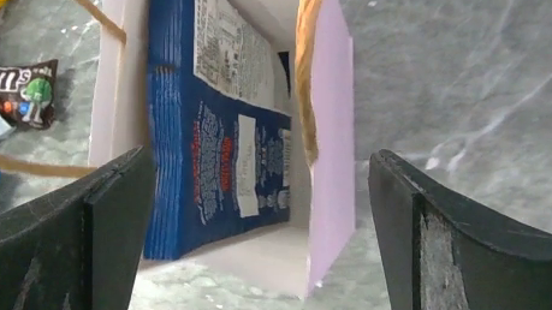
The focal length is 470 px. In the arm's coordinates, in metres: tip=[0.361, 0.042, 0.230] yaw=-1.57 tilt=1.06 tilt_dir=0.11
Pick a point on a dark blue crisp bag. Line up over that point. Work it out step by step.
Dark blue crisp bag: at (218, 78)
Going straight down, the gripper lands at: (329, 169)
Gap right in the picture ≈ -0.044 m
Gap up in the picture ≈ 0.042 m
Picture right, in the arm's axes = (cos(yaw), sin(yaw)) = (cos(-1.57), sin(-1.57)) = (0.001, -1.000)
Picture up, in the arm's axes = (-sin(yaw), cos(yaw)) = (1.000, 0.001)
Move = gap right × picture right + gap up × picture up = -0.044 × (0.001, -1.000) + 0.042 × (1.000, 0.001) = (0.042, 0.044) m
Target = tip + move = (0.361, 0.042) + (0.042, 0.044) = (0.403, 0.086) m
Length of the move = √(0.042² + 0.044²) = 0.061 m
Lined up to begin with (within 0.02 m)? 0.061 ≥ 0.02, so no
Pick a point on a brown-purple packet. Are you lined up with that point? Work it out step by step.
Brown-purple packet: at (21, 90)
Going straight down, the gripper lands at: (329, 169)
Gap right in the picture ≈ -0.254 m
Gap up in the picture ≈ 0.062 m
Picture right, in the arm's axes = (cos(yaw), sin(yaw)) = (cos(-1.57), sin(-1.57)) = (0.001, -1.000)
Picture up, in the arm's axes = (-sin(yaw), cos(yaw)) = (1.000, 0.001)
Move = gap right × picture right + gap up × picture up = -0.254 × (0.001, -1.000) + 0.062 × (1.000, 0.001) = (0.062, 0.254) m
Target = tip + move = (0.361, 0.042) + (0.062, 0.254) = (0.423, 0.296) m
Length of the move = √(0.062² + 0.254²) = 0.261 m
Lined up (within 0.02 m)? 0.261 ≥ 0.02, so no
